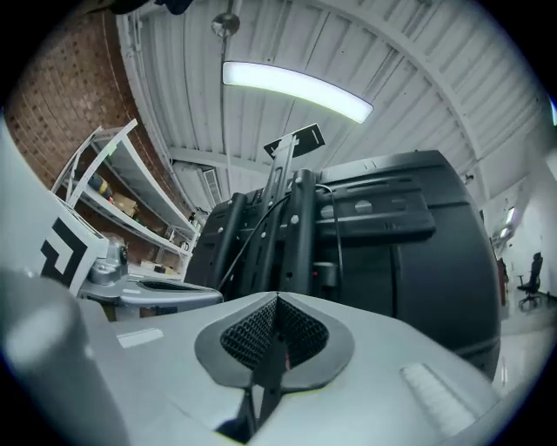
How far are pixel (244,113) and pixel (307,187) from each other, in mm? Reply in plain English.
About 1639 mm apart.
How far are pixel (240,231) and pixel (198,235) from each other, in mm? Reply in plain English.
About 2356 mm apart.
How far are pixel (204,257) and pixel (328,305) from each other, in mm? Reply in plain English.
About 633 mm apart.
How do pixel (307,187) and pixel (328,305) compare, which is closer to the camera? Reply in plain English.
pixel (328,305)
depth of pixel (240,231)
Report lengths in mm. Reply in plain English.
Its depth is about 367 mm.
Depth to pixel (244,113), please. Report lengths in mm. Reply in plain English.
Pixel (244,113) sits about 1239 mm away.
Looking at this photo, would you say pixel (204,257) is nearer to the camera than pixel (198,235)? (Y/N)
Y
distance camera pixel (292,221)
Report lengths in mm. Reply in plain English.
215 mm.
